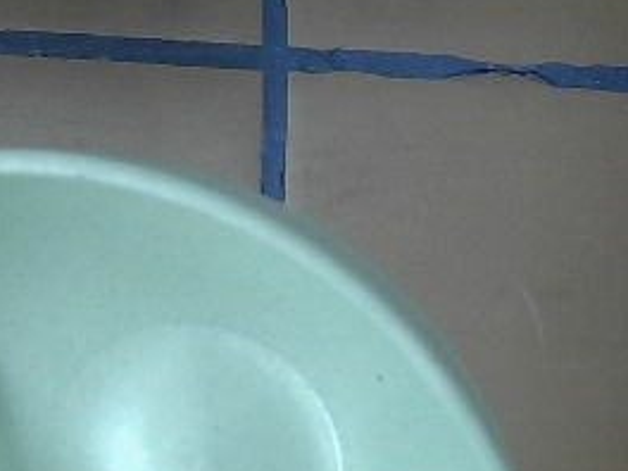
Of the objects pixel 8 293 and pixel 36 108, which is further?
pixel 36 108

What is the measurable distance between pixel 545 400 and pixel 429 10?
0.561ft

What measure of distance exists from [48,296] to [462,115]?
265 mm

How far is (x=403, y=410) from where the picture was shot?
18.2 cm

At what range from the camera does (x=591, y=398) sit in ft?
1.498

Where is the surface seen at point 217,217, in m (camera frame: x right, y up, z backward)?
(-0.013, 0.002, -0.150)

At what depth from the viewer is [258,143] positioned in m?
0.454

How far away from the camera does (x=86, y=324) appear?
202 mm

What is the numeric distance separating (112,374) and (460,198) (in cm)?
25.5

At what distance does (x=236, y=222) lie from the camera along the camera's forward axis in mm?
149

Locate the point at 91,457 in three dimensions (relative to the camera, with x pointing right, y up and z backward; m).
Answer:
(-0.041, -0.042, -0.215)

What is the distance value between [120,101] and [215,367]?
10.78 inches

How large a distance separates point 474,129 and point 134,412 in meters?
0.253

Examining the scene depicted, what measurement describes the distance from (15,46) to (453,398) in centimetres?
35.9

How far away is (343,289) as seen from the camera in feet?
0.488

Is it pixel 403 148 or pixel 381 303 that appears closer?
pixel 381 303

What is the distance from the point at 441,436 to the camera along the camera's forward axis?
0.175 m

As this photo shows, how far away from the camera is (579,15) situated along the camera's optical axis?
16.22 inches

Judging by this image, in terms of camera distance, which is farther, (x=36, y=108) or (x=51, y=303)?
(x=36, y=108)

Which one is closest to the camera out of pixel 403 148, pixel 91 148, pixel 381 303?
pixel 381 303

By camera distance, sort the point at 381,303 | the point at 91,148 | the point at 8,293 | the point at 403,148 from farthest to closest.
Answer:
the point at 91,148
the point at 403,148
the point at 8,293
the point at 381,303

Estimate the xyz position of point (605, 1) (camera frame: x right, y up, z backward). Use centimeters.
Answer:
(11.1, 9.0, -40.9)

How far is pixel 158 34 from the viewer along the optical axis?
0.449 metres
